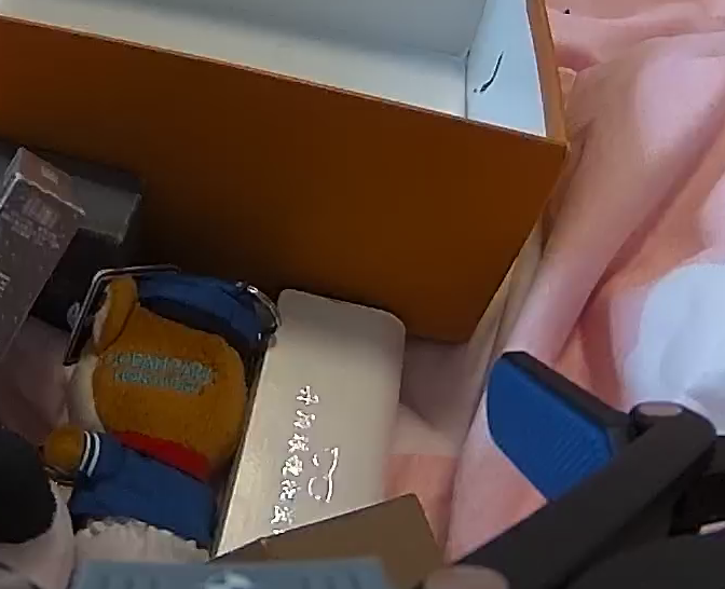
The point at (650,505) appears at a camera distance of 79 mm.
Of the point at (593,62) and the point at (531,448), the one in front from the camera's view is the point at (531,448).
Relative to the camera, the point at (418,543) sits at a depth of 242 mm.
